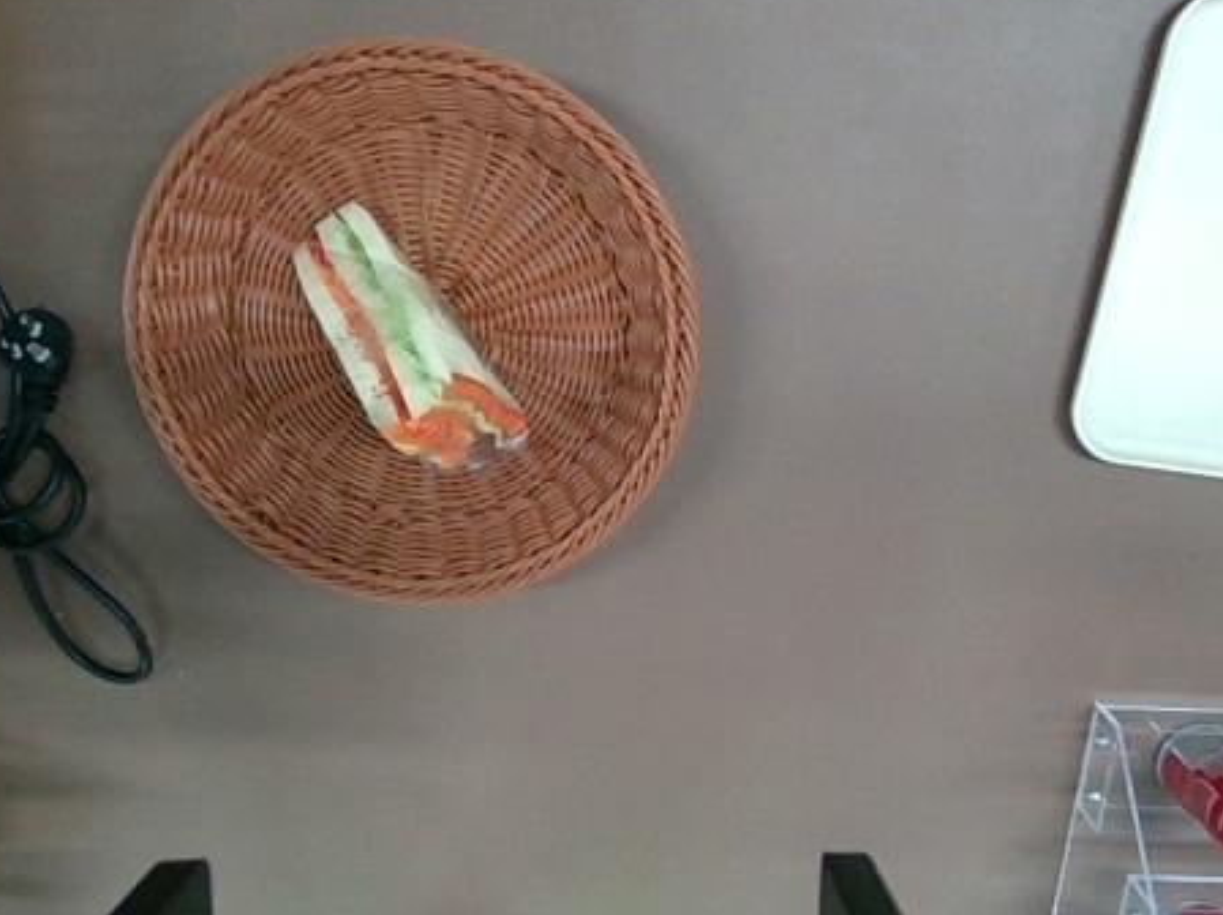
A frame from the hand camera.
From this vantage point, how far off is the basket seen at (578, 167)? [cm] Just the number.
55.3
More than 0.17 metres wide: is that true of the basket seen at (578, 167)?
Yep
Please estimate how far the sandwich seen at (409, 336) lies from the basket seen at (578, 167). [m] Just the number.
0.132
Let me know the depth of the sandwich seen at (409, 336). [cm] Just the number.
50.0
